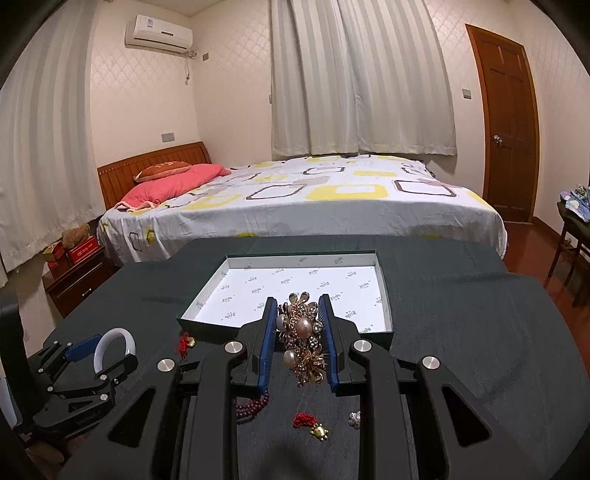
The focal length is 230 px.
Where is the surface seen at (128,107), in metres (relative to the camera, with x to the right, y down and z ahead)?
(-1.427, -1.180, 1.213)

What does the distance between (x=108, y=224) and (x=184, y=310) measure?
122.1 cm

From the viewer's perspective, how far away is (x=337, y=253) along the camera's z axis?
0.444m

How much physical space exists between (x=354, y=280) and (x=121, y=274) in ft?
2.201

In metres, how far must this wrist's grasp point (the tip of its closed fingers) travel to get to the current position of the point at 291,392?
0.167

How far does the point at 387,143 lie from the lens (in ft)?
5.369

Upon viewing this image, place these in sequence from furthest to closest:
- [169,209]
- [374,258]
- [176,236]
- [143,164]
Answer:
[143,164], [169,209], [176,236], [374,258]

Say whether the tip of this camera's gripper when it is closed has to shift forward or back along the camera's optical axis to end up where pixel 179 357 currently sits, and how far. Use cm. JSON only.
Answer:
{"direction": "forward", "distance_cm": 15.3}

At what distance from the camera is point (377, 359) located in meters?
0.064

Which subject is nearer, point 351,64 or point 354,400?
point 354,400

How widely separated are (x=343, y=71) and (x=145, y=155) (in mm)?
1791

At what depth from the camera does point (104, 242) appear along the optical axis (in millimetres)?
1055

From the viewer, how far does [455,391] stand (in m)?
0.043

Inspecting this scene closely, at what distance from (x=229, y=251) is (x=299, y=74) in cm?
181.7

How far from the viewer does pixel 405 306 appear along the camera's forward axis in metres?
0.326

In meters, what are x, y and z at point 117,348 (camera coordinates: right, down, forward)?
(-0.338, 0.188, 0.288)

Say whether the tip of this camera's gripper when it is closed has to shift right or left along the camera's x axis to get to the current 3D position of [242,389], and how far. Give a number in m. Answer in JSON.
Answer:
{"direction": "left", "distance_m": 0.019}

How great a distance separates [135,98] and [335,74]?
1.755 metres

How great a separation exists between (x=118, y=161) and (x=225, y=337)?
5.757ft

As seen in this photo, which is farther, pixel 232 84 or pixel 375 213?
pixel 232 84

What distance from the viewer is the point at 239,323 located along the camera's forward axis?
34.2 centimetres

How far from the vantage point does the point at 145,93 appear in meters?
1.330

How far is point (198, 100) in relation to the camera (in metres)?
1.935

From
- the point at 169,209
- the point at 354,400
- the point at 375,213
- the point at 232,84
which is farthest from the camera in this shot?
the point at 232,84

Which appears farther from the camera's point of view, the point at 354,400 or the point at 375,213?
the point at 375,213

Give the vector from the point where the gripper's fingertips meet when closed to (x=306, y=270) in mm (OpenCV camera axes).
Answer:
(15, 9, 327)

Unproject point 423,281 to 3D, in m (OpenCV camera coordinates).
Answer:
(0.231, 0.063, 0.369)
